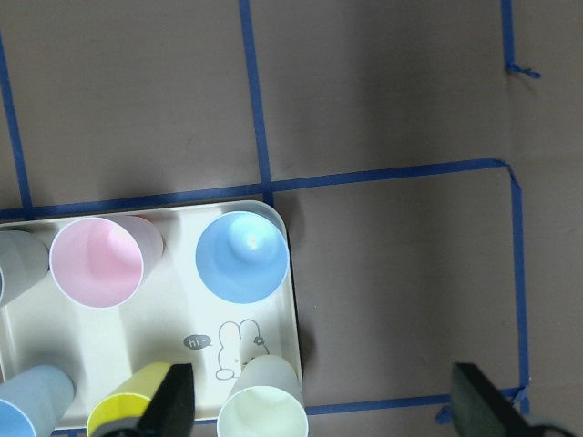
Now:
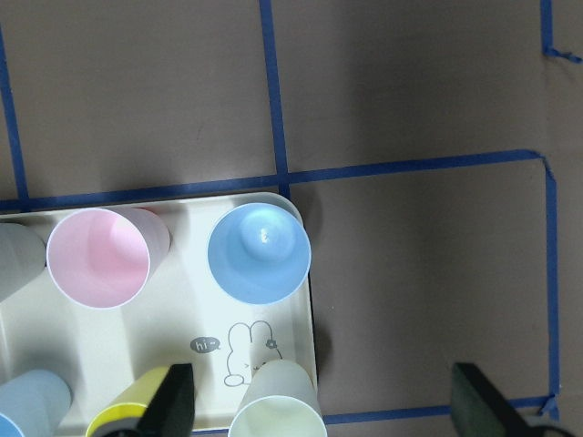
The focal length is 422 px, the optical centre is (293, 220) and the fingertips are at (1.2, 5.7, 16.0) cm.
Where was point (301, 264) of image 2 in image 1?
[282, 267]
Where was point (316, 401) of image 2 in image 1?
[300, 393]
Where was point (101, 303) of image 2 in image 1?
[100, 303]
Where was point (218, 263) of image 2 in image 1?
[206, 266]
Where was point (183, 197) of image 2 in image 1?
[175, 205]
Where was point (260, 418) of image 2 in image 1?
[248, 408]
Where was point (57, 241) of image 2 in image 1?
[59, 247]
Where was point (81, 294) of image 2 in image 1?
[81, 295]
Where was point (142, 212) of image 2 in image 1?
[136, 219]
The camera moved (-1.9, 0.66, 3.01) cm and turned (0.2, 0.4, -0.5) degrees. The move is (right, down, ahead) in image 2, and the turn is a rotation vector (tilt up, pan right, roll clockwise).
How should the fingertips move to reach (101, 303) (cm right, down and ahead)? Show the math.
In image 1: (100, 303)
Lens distortion: small
Corrected for the turn = (100, 303) rotated by (-0.2, -0.4, 0.5) degrees = (96, 303)
Shift in x = 96 − 101 = -5 px, too small to triangulate
Depth ≈ 31.8 cm
Right of the camera = (x − centre x) × depth ÷ focal length = (101 − 293) × 31.8 ÷ 422 = -14.5 cm
Down from the camera = (y − centre y) × depth ÷ focal length = (303 − 220) × 31.8 ÷ 422 = 6.3 cm
From the fingertips = (right, down, depth) − fingertips = (-14.5, 6.3, 31.8) − (1.2, 5.7, 16.0) = (-15.7, 0.6, 15.8) cm
Between the fingers? no
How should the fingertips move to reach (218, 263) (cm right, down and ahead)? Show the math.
In image 1: (206, 266)
Lens distortion: small
Corrected for the turn = (206, 266) rotated by (-0.2, -0.4, 0.5) degrees = (202, 267)
Shift in x = 202 − 218 = -16 px
Pixels from centre = 202 − 293 = -91 px
Depth = (focal length × move right − pixels from centre × move ahead) ÷ shift = (422 × (-1.9) − (-91) × 3.01) ÷ (-16) = (-801.8 − (-273.91)) ÷ (-16) = -527.89 ÷ (-16) = 33.0 cm
Right of the camera = (x − centre x) × depth ÷ focal length = (218 − 293) × 33.0 ÷ 422 = -5.9 cm
Down from the camera = (y − centre y) × depth ÷ focal length = (263 − 220) × 33.0 ÷ 422 = 3.4 cm
From the fingertips = (right, down, depth) − fingertips = (-5.9, 3.4, 33.0) − (1.2, 5.7, 16.0) = (-7.1, -2.3, 17.0) cm
Between the fingers? no
